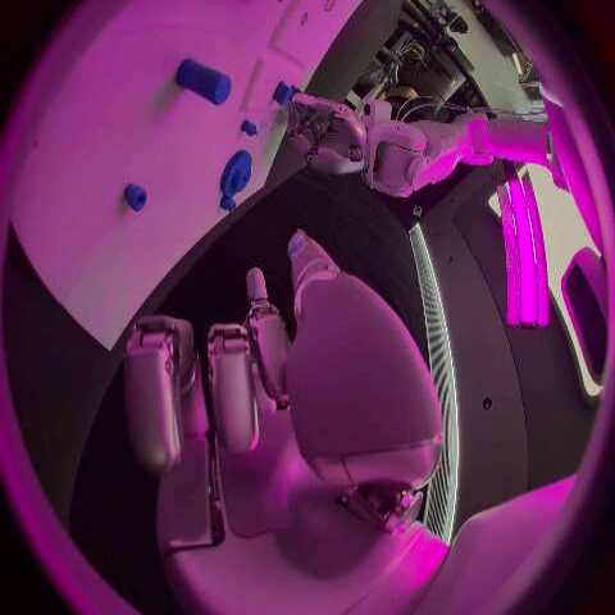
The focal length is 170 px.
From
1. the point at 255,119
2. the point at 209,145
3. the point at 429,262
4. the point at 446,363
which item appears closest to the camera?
the point at 209,145

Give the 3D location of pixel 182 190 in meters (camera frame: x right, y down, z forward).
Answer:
(-0.129, -0.101, 0.143)

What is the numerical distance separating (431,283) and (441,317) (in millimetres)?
405

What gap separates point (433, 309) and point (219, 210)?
78.72 inches

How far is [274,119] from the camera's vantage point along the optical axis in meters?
0.22

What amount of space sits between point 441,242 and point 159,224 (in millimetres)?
2562

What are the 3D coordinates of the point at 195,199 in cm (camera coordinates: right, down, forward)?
(-13.4, -10.8, 17.5)

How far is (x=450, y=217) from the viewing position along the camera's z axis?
170.9 centimetres

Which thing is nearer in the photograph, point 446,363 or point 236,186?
point 236,186

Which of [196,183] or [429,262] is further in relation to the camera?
[429,262]

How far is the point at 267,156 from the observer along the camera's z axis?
11.45 inches

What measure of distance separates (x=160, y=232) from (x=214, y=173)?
0.296 feet

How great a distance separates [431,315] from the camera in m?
1.53

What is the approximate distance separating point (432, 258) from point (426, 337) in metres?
0.88

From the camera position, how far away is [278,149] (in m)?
0.32

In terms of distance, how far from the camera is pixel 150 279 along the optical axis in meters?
0.17

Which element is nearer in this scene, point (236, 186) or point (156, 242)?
point (156, 242)

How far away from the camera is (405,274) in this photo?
166.7 centimetres

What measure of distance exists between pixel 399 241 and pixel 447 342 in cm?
112.2

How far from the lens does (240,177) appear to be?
0.715ft

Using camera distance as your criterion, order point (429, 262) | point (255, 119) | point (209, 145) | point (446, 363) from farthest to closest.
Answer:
point (429, 262)
point (446, 363)
point (255, 119)
point (209, 145)

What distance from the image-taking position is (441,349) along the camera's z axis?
51.11 inches

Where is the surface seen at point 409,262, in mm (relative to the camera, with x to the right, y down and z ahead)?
(1301, -451, 1860)
